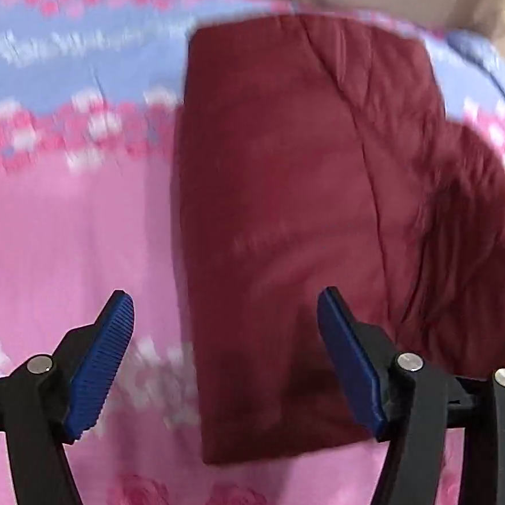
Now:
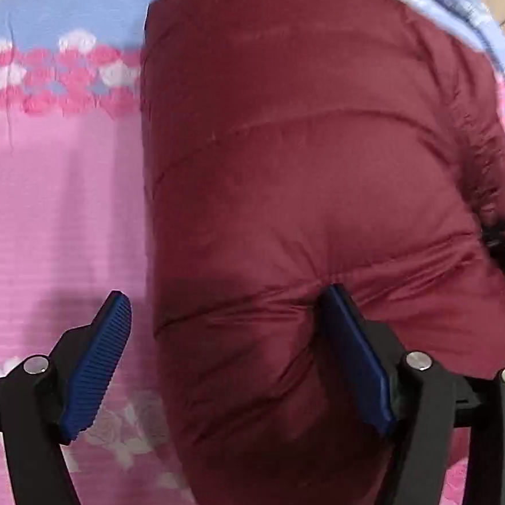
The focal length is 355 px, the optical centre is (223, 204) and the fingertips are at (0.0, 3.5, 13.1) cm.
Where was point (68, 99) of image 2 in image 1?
[163, 147]
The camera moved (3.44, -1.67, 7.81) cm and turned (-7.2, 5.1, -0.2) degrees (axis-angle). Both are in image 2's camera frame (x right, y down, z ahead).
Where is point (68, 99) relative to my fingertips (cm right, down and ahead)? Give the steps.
In image 1: (163, 147)
Lens distortion: too large to triangulate
Depth by eye ≈ 25.6 cm
Right of the camera ≈ -12.4 cm
Down from the camera ≈ -8.4 cm
Offset = (right, down, depth) - fingertips = (-12.4, -8.4, 25.6) - (0.0, 3.5, 13.1) = (-12.4, -11.9, 12.5) cm
If I closed now, would that point be between the fingertips? no
